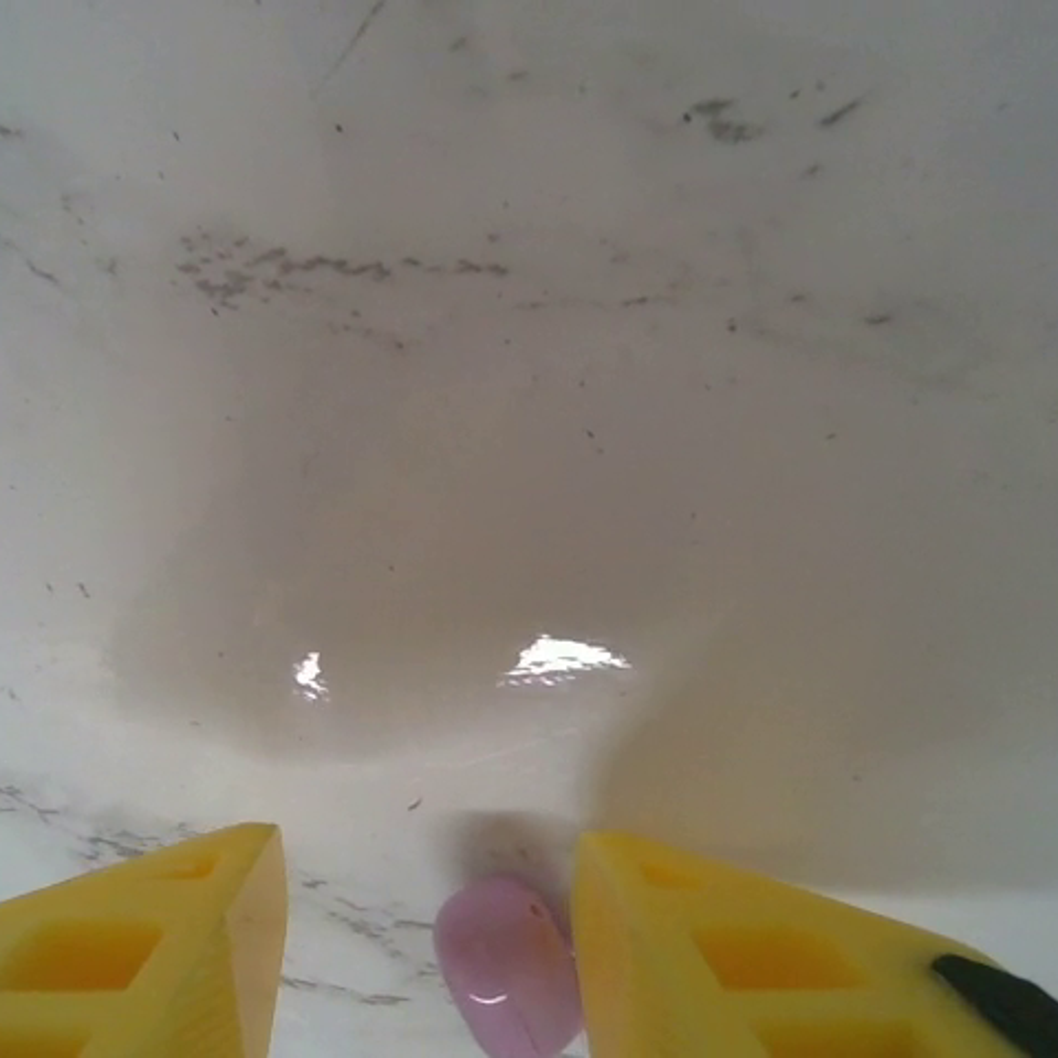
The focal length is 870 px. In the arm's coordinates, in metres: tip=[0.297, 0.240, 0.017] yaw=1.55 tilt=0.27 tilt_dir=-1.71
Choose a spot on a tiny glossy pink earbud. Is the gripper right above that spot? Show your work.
Tiny glossy pink earbud: at (505, 970)
Going straight down, the gripper lands at: (450, 811)
Error right in the image ≈ 0.009 m
Error up in the image ≈ -0.012 m
Image right, in the arm's axes = (cos(yaw), sin(yaw)) = (cos(1.55), sin(1.55)) = (0.021, 1.000)
Image up, in the arm's axes = (-sin(yaw), cos(yaw)) = (-1.000, 0.021)
Move = error right · image right + error up · image up = 0.009 · (0.021, 1.000) + (-0.012) · (-1.000, 0.021) = (0.012, 0.009) m
New position = tip + move = (0.297, 0.240) + (0.012, 0.009) = (0.309, 0.249) m
Length of the move = √(0.012² + 0.009²) = 0.015 m
Lined up (within 0.02 m)? 0.015 < 0.02, so yes
